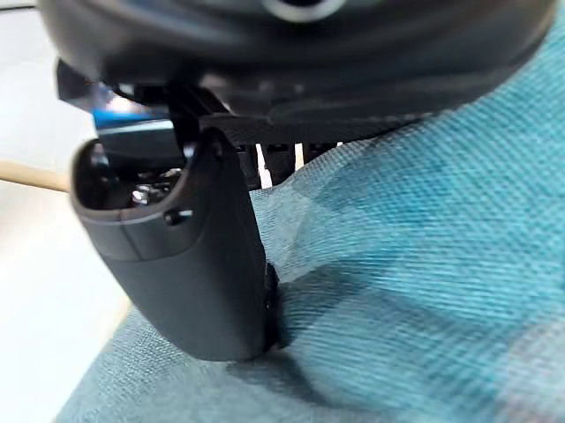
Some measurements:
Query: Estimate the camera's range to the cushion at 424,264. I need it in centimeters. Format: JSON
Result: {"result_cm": 5.8}
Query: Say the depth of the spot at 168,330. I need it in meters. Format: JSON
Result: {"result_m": 0.065}
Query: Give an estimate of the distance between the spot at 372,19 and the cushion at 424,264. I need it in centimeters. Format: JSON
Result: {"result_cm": 4.7}
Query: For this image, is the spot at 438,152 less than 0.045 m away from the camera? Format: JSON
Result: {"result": false}
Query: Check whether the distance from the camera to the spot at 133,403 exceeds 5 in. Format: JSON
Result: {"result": false}
